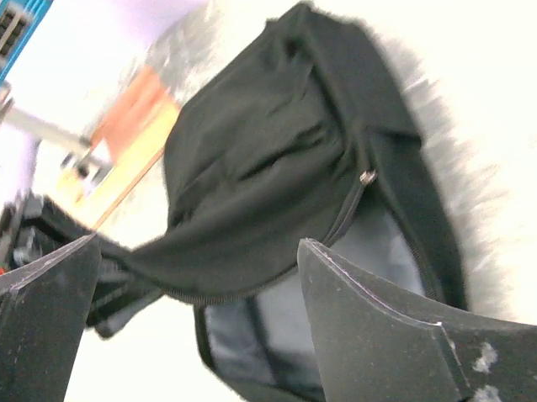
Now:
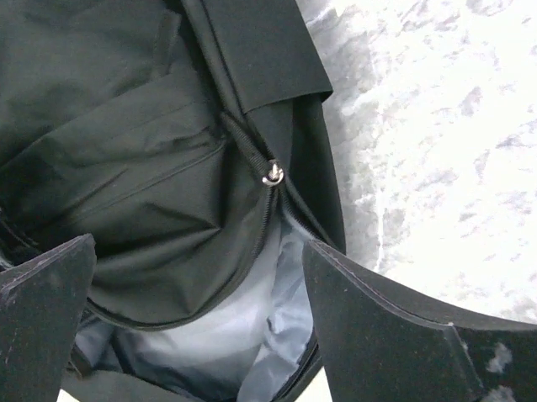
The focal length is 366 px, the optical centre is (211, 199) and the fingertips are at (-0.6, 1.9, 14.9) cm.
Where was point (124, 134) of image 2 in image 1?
[269, 139]
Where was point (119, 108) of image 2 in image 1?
[268, 123]
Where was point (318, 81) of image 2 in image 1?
[408, 125]
